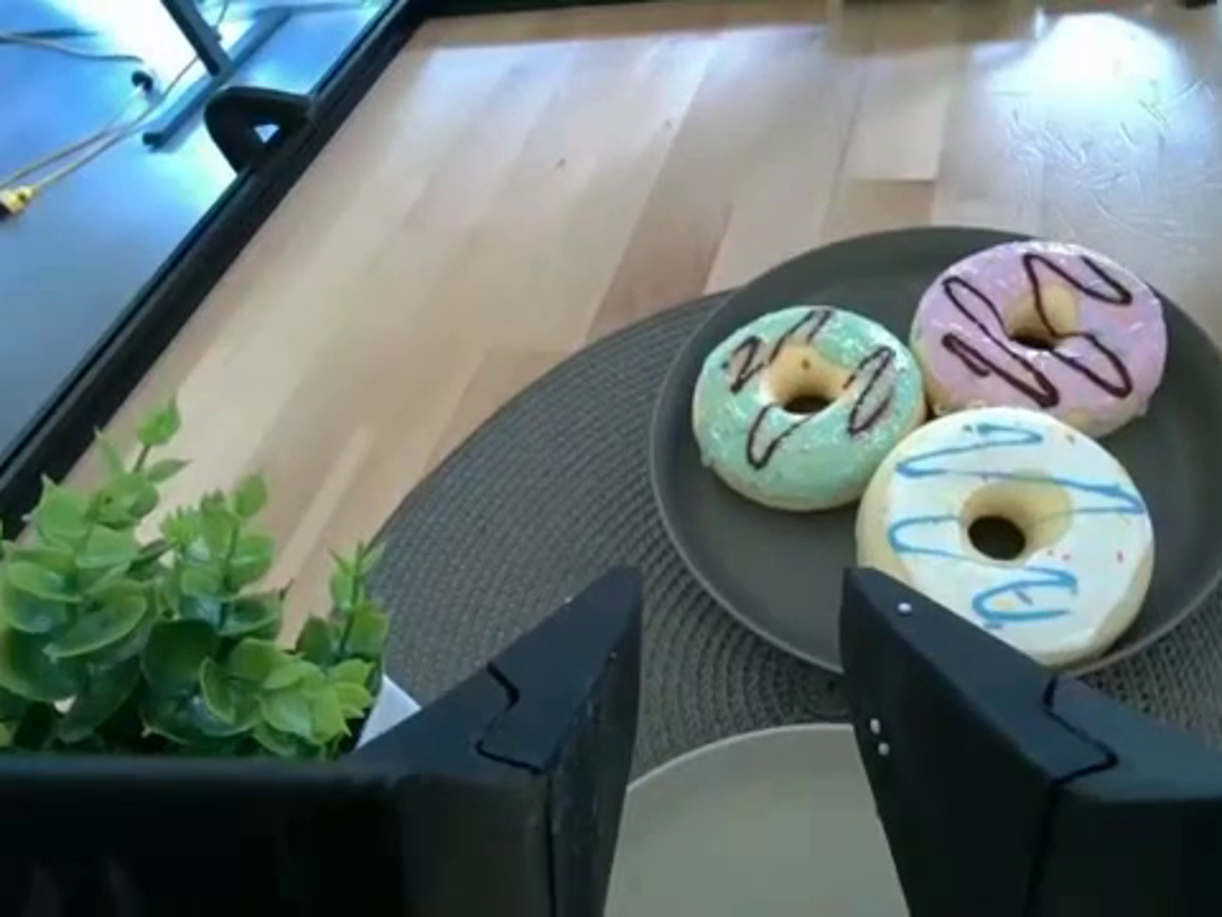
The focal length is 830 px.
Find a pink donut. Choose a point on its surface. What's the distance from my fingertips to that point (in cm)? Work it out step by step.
Where the fingertips would meet: at (730, 609), depth ≈ 11.0 cm
Pink donut: at (1039, 332), depth ≈ 29.5 cm
Forward = object depth - fingertip depth = 29.5 - 11.0 = 18.5 cm
Right of the fingertips ≈ 12.9 cm
Down from the fingertips ≈ -6.7 cm
Total distance = √(forward² + right² + down²) = √(18.5² + 12.9² + (-6.7)²) = 23.5 cm
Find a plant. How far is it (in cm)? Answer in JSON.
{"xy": [141, 671], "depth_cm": 15.1}
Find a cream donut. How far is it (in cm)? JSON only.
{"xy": [994, 469], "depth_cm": 25.1}
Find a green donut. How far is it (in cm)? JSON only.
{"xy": [808, 398], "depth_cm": 31.0}
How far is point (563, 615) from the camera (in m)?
0.088
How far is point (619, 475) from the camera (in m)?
0.332
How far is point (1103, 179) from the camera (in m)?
0.386
